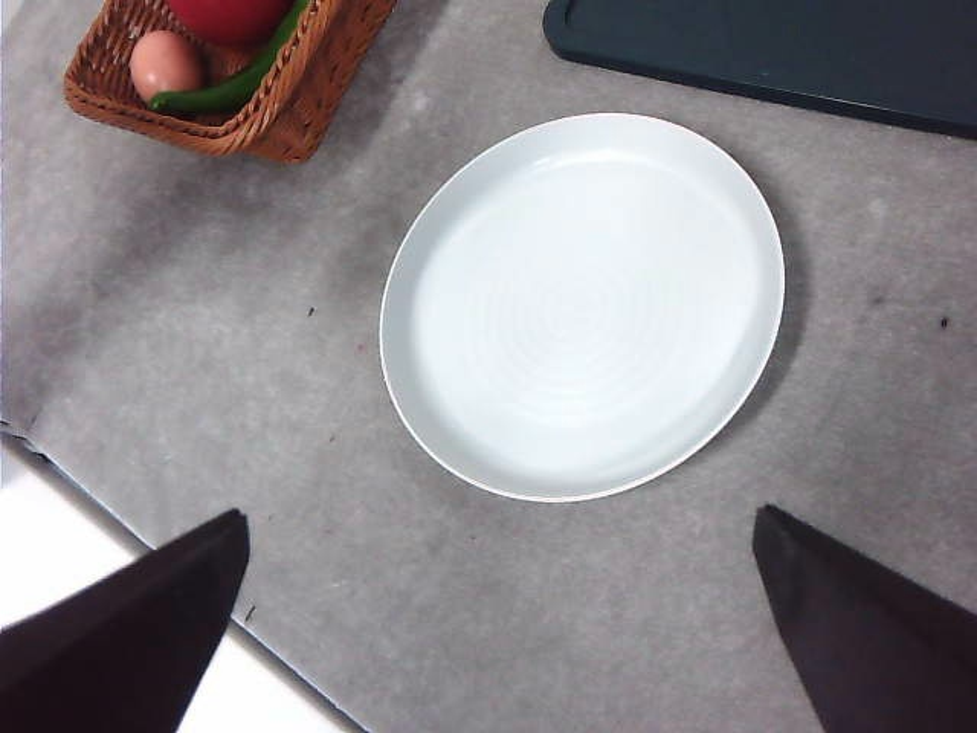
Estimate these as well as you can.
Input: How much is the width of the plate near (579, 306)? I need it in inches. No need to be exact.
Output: 7 in.
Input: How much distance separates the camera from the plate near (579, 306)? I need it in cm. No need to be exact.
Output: 32 cm.
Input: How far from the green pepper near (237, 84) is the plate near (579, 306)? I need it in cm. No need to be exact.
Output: 25 cm.
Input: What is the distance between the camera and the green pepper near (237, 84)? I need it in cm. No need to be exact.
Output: 41 cm.
